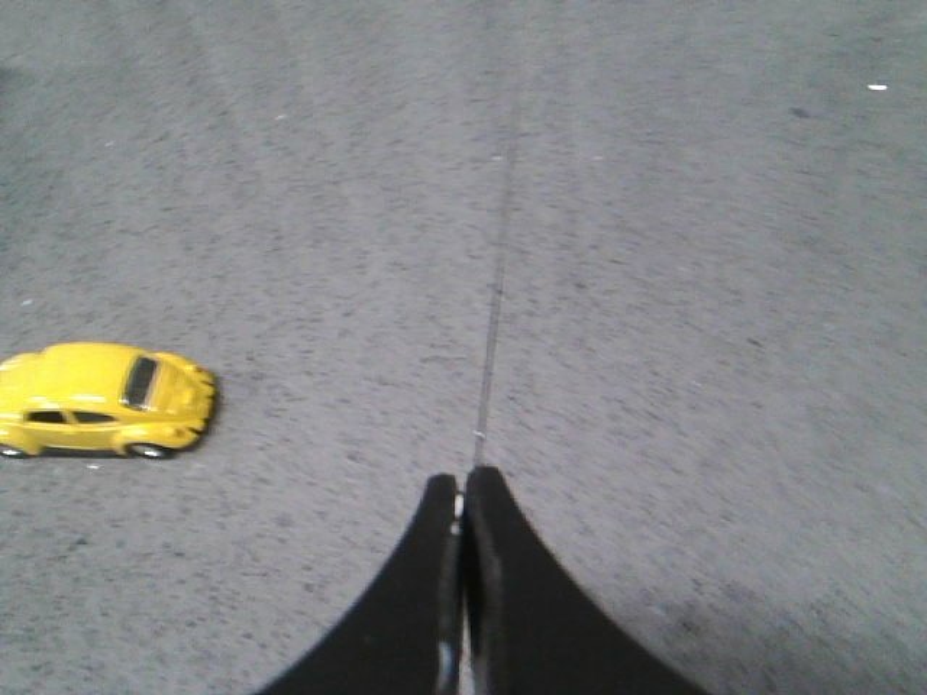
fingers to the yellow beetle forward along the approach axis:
180 mm.
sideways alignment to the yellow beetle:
Left by 168 mm.
